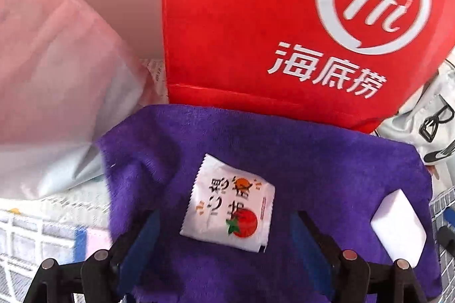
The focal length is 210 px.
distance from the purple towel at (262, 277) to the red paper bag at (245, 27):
0.16 m
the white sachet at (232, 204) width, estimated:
0.06 m
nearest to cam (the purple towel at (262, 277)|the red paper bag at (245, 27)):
The red paper bag
